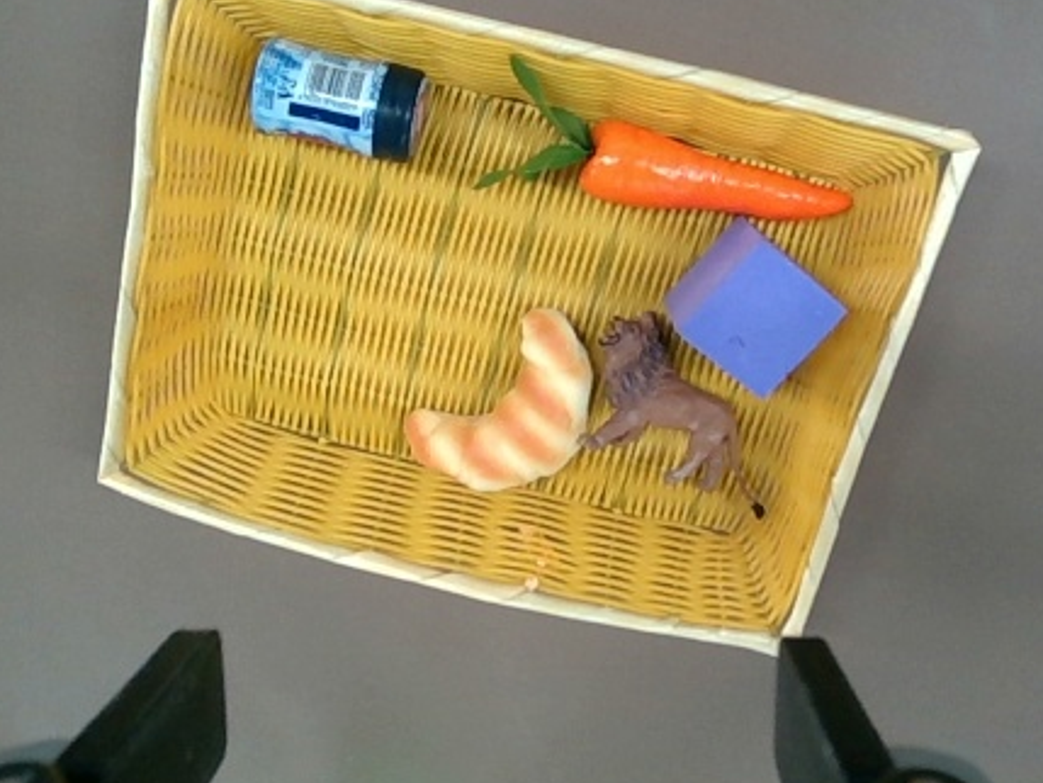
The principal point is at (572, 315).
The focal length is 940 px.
1. how far is the striped croissant from the camera along each axis (x right, y down, z forward)? give three numbers in metres.
[-0.034, 0.071, 0.511]
